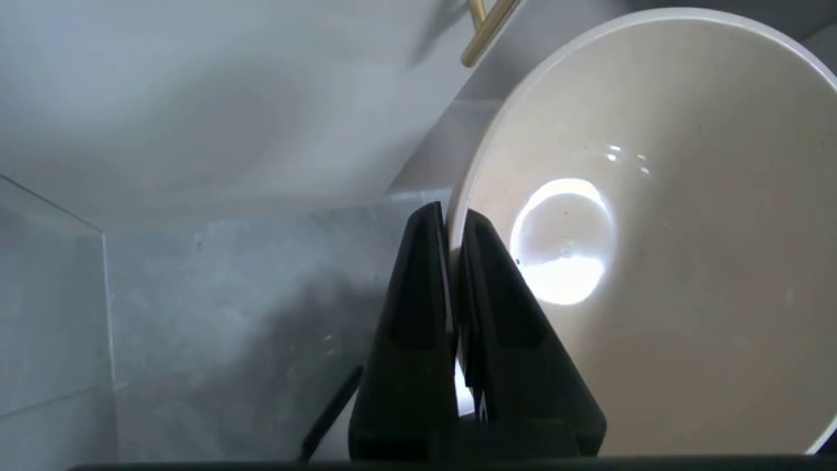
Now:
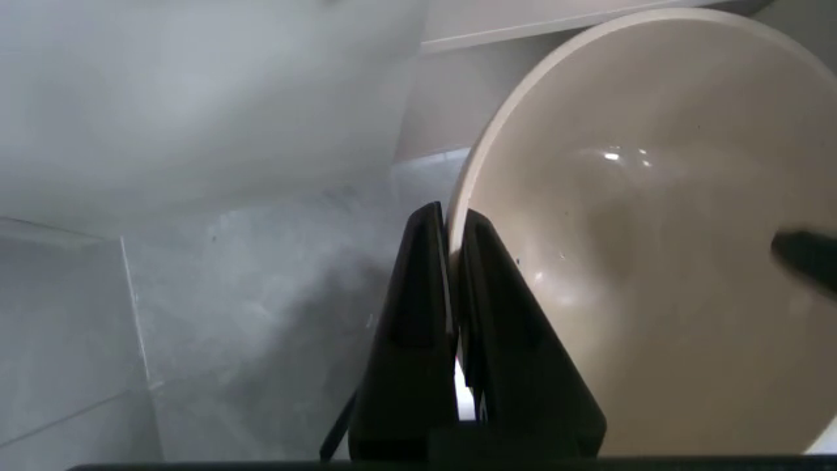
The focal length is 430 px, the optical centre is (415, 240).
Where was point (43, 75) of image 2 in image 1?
[190, 85]
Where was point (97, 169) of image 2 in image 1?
[159, 164]
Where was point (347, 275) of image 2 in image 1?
[323, 291]
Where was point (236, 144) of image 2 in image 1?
[279, 158]
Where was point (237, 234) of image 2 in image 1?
[223, 243]
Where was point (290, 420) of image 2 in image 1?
[255, 428]
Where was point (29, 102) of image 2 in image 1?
[162, 103]
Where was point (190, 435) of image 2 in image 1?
[149, 439]
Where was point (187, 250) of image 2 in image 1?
[171, 253]
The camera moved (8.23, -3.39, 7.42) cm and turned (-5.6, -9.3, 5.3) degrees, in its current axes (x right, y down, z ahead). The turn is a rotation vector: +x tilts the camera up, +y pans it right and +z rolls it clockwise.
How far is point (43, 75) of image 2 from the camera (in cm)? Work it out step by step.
Match in image 1: (190, 85)
Lens distortion: small
With the camera's turn undone = (190, 85) rotated by (5.6, 9.3, -5.3) degrees = (252, 67)
Parallax in x = 252 - 43 = 209 px
Pixels from centre = 252 - 415 = -163 px
Depth = (focal length · move right - pixels from centre · move ahead) / parallax = (430 · 8.23 - (-163) · 7.42) / 209 = (3538.9 - (-1209.46)) / 209 = 4748.36 / 209 = 22.7 cm
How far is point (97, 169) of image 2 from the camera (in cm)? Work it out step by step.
Match in image 1: (159, 164)
Lens distortion: small
With the camera's turn undone = (159, 164) rotated by (5.6, 9.3, -5.3) degrees = (235, 147)
Parallax in x = 235 - 97 = 138 px
Pixels from centre = 235 - 415 = -180 px
Depth = (focal length · move right - pixels from centre · move ahead) / parallax = (430 · 8.23 - (-180) · 7.42) / 138 = (3538.9 - (-1335.6)) / 138 = 4874.5 / 138 = 35.3 cm
